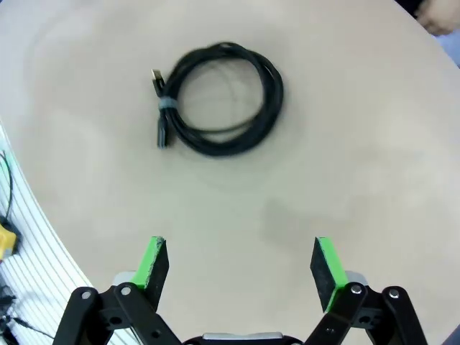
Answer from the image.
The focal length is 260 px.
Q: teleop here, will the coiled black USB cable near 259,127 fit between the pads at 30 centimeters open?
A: Yes
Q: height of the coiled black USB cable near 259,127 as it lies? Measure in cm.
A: Its top is 2.2 centimeters up.
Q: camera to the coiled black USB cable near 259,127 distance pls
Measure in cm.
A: Close to 26.1 centimeters.
